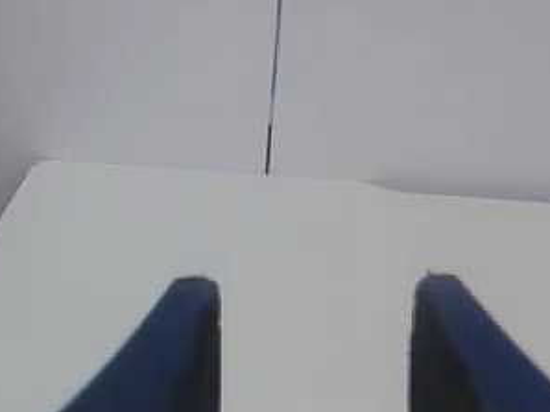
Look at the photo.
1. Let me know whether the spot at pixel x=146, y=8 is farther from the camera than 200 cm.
no
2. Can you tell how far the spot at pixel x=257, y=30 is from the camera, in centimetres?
Its depth is about 101.3 cm.
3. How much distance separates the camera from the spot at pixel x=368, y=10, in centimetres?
100.2 cm.
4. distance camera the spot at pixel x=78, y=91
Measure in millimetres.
The camera is 1052 mm from the spot at pixel x=78, y=91.
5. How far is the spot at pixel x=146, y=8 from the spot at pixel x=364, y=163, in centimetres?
32.0 cm or so.
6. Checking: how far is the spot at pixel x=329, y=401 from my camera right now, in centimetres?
It's 74.6 cm away.
